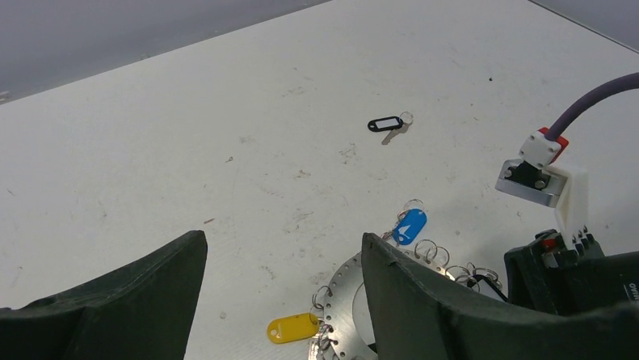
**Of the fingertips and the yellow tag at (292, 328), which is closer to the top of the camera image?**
The fingertips are closer to the top edge than the yellow tag at (292, 328).

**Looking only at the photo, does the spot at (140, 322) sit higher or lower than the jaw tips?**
The spot at (140, 322) is lower in the photo.

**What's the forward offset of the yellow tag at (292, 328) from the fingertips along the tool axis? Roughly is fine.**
The yellow tag at (292, 328) is 3 centimetres ahead.

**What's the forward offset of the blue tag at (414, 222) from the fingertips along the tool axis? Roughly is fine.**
The blue tag at (414, 222) is 14 centimetres ahead.

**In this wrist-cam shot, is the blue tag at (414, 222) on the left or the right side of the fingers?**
I'm going with right.

